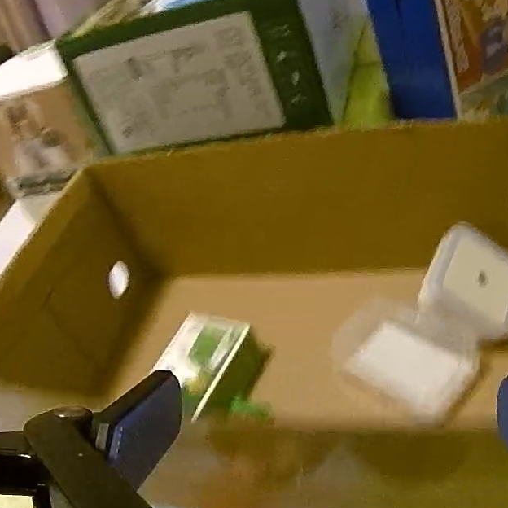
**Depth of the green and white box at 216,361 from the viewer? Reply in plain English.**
Maybe 40.4 centimeters.

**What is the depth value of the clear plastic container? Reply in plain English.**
About 39.6 centimeters from the camera.

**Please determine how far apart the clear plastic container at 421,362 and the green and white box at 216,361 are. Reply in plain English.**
It comes to 13.8 centimeters.

